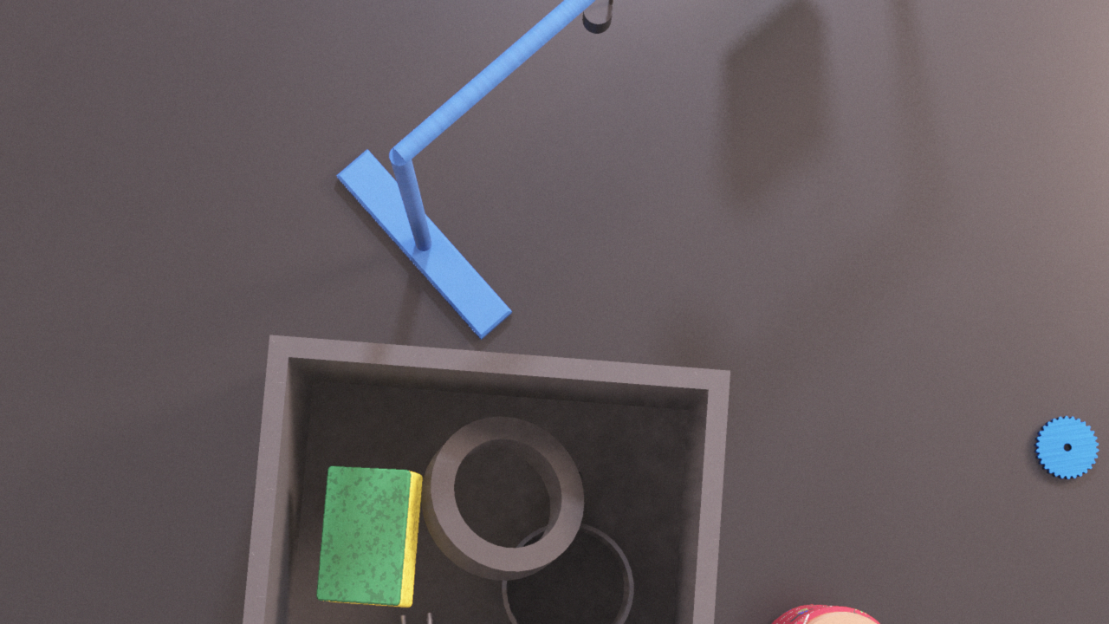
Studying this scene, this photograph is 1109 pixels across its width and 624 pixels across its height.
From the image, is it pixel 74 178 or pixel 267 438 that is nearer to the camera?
pixel 267 438

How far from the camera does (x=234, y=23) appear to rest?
1582mm

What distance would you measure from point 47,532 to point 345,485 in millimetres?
257

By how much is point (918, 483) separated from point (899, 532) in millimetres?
39

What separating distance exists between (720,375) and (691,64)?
0.30m

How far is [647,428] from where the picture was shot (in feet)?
5.08

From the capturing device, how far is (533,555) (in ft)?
4.65

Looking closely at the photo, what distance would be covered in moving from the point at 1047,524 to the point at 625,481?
308 mm

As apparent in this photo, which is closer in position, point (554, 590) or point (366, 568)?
point (366, 568)

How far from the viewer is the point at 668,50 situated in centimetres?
158.5

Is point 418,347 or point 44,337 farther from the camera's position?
point 44,337

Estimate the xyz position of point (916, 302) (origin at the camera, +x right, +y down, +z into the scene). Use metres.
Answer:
(0.266, -0.007, 1.565)

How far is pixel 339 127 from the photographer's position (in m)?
1.57

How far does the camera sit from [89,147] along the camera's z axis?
5.146 ft

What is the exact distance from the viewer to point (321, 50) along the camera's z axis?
1581mm

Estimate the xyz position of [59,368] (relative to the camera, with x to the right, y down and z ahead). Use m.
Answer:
(-0.360, 0.041, 1.548)

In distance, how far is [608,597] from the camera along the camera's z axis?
152.7cm
